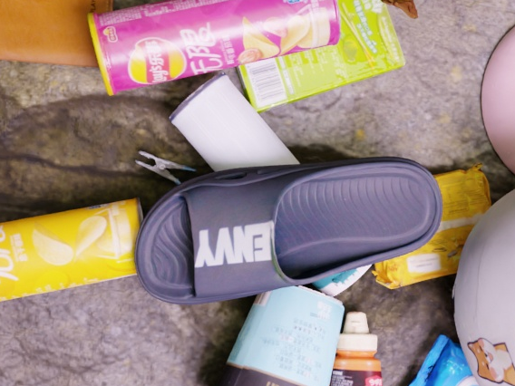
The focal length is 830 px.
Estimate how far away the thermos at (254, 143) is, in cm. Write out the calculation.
Opposite edges: (193, 92), (356, 281)
Real span across the view ~ 22.9 cm
Apparent span = sqrt((356 - 193)**2 + (281 - 92)**2) = 250 px
Distance from the camera = focal length * real span / apparent span = 830 * 22.9 / 250 = 76.0 cm
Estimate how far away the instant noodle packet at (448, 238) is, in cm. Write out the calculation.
Opposite edges: (479, 164), (392, 289)
Real span across the view ~ 14.6 cm
Apparent span = sqrt((479 - 392)**2 + (289 - 164)**2) = 152 px
Distance from the camera = focal length * real span / apparent span = 830 * 14.6 / 152 = 79.7 cm
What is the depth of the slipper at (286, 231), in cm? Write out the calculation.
Opposite edges: (135, 248), (442, 204)
Real span across the view ~ 25.6 cm
Apparent span = sqrt((442 - 135)**2 + (248 - 204)**2) = 310 px
Distance from the camera = focal length * real span / apparent span = 830 * 25.6 / 310 = 68.5 cm
